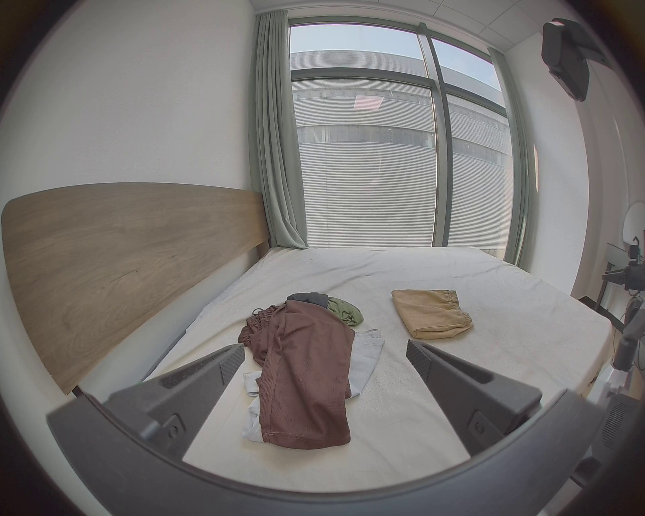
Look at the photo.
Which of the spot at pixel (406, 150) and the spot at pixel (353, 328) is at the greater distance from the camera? The spot at pixel (406, 150).
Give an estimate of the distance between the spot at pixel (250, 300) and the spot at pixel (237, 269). 38.6 centimetres.
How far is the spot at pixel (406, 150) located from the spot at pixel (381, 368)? 171.4 centimetres.
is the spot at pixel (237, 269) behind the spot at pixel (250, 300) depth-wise Yes.
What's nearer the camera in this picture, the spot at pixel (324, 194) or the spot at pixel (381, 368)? The spot at pixel (381, 368).
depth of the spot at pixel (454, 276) 81.5 centimetres.
